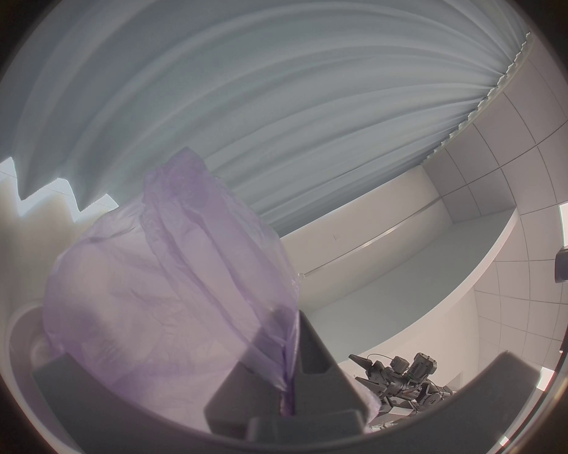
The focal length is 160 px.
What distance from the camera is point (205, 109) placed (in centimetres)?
33.0

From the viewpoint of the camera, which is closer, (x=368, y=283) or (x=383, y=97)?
(x=383, y=97)

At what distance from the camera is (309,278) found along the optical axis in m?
1.97

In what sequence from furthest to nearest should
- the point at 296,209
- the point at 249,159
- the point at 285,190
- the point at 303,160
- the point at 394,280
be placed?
1. the point at 394,280
2. the point at 296,209
3. the point at 285,190
4. the point at 303,160
5. the point at 249,159

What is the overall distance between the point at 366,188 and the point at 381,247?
800mm

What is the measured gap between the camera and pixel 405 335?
747 mm

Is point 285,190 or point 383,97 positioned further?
point 285,190

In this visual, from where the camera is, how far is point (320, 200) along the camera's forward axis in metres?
1.35

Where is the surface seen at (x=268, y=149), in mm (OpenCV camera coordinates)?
(-57, -290, 559)

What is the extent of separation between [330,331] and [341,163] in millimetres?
1450

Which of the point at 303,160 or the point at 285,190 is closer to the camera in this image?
the point at 303,160

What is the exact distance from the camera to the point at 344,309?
1.59 meters

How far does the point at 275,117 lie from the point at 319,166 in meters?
0.47

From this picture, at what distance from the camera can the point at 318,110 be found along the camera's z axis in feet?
1.40

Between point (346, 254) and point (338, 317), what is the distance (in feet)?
2.59

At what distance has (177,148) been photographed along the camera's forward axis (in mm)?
376

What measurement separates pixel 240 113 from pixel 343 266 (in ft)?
6.47

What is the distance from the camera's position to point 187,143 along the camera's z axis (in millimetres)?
375

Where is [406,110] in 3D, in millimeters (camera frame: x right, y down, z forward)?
(606, -582, 553)

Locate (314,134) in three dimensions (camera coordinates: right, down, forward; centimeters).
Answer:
(11.8, -36.3, 56.4)

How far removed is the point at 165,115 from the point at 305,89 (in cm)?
37.6

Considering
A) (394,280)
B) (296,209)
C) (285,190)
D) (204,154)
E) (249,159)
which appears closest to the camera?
(204,154)

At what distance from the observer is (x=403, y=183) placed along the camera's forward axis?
188.0 cm
